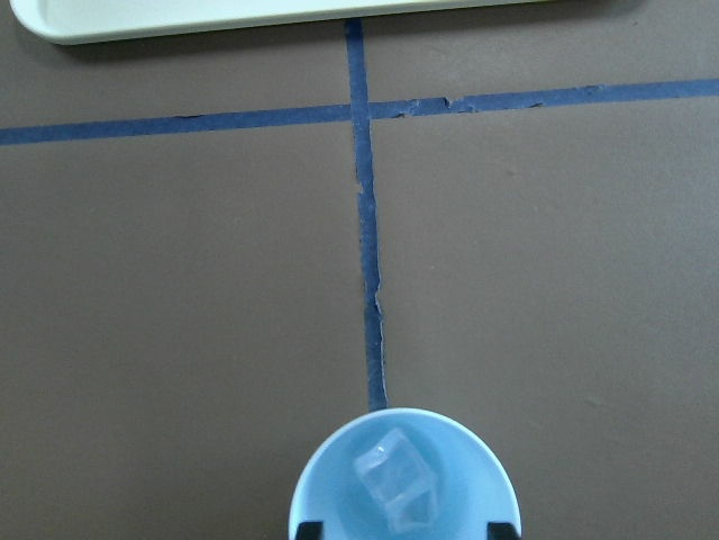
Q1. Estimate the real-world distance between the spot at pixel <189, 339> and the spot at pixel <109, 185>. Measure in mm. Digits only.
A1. 96

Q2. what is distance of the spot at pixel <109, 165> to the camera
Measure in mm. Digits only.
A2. 285

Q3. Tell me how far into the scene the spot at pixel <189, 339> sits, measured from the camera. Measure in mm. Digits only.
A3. 269

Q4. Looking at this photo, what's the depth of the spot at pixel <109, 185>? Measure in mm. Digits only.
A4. 283

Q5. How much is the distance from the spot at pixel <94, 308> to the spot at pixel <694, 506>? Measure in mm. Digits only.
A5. 316

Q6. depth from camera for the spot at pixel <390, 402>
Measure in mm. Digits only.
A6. 261

